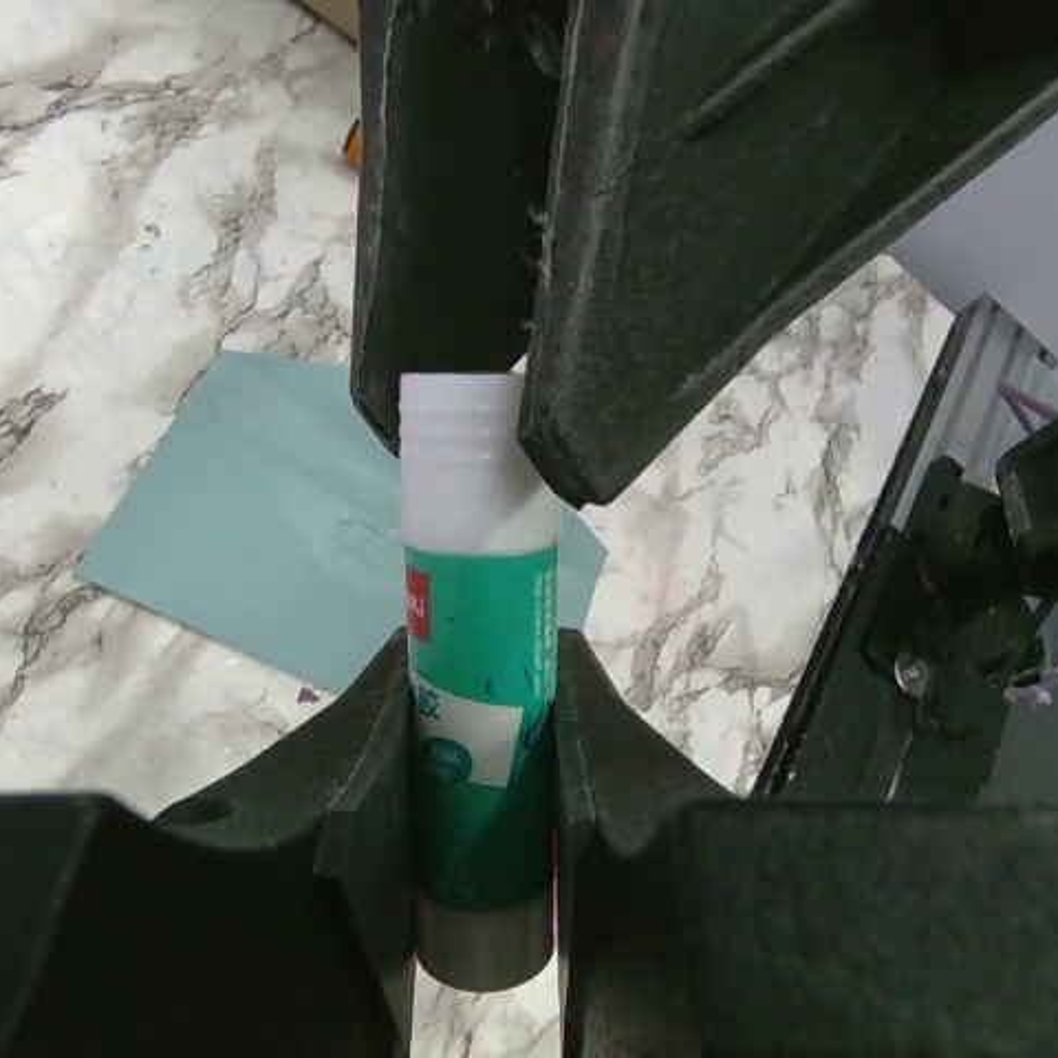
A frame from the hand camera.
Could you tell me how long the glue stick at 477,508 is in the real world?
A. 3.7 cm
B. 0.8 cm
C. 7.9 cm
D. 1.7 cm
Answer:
C. 7.9 cm
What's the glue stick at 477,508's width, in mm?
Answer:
18 mm.
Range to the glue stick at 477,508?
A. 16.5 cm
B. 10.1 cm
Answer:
B. 10.1 cm
